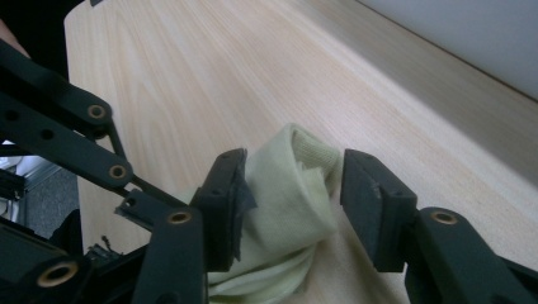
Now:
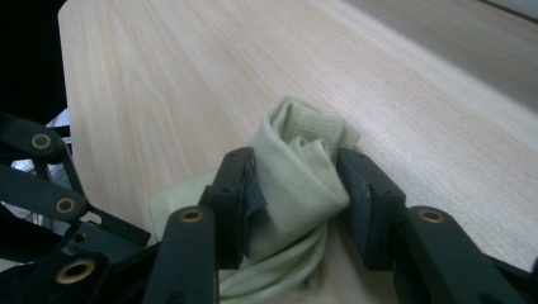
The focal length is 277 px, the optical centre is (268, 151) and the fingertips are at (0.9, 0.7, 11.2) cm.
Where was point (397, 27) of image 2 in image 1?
[382, 68]
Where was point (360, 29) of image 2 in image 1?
[351, 67]
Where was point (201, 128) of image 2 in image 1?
[204, 143]
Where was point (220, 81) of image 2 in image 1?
[223, 101]
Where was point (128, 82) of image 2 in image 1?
[135, 94]
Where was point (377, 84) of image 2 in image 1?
[363, 117]
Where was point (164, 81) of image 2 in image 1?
[170, 96]
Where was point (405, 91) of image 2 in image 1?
[386, 125]
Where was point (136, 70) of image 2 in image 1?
[143, 82]
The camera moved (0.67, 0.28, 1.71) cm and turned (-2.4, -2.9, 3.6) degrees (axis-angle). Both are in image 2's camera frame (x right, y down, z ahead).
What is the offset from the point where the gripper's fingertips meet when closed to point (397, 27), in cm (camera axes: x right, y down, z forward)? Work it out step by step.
Match in image 1: (382, 68)
Lens distortion: small
Corrected for the turn = (382, 68) rotated by (2.4, 2.9, -3.6) degrees = (394, 45)
Disparity in y = 45 - 27 = 18 px
Pixels from centre = 45 - 151 = -106 px
Depth = (focal length · move down - pixels from centre · move ahead) / disparity = (277 · 0.28 - (-106) · 1.71) / 18 = (77.56 - (-181.26)) / 18 = 258.82 / 18 = 14.4 cm
Right of the camera ≈ 6.8 cm
Down from the camera ≈ -6.6 cm
From the fingertips = (right, down, depth) - fingertips = (6.8, -6.6, 14.4) - (0.9, 0.7, 11.2) = (5.9, -7.3, 3.2) cm
Between the fingers? no
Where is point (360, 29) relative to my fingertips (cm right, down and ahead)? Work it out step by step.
Match in image 1: (351, 67)
Lens distortion: small
Corrected for the turn = (351, 67) rotated by (2.4, 2.9, -3.6) degrees = (362, 47)
Disparity in y = 47 - 29 = 18 px
Pixels from centre = 47 - 151 = -104 px
Depth = (focal length · move down - pixels from centre · move ahead) / disparity = (277 · 0.28 - (-104) · 1.71) / 18 = (77.56 - (-177.84)) / 18 = 255.4 / 18 = 14.2 cm
Right of the camera = (x - centre x) · depth / focal length = (360 - 268) · 14.2 / 277 = 4.7 cm
Down from the camera = (y - centre y) · depth / focal length = (29 - 151) · 14.2 / 277 = -6.3 cm
From the fingertips = (right, down, depth) - fingertips = (4.7, -6.3, 14.2) - (0.9, 0.7, 11.2) = (3.8, -7.0, 3.0) cm
Between the fingers? no
